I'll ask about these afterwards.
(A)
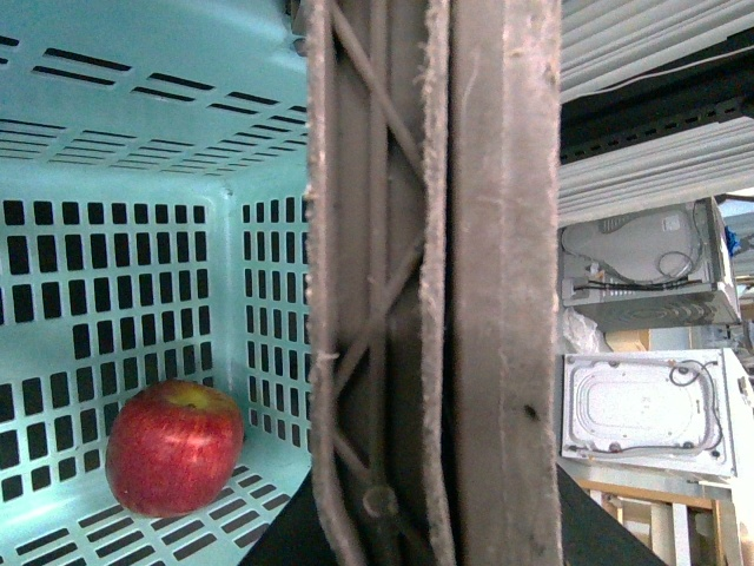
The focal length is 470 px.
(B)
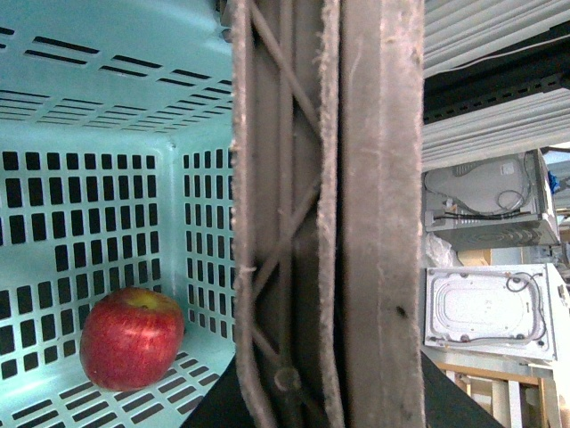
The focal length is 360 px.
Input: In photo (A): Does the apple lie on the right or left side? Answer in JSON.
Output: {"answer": "left"}
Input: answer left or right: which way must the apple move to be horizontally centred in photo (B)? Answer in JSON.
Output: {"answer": "right"}
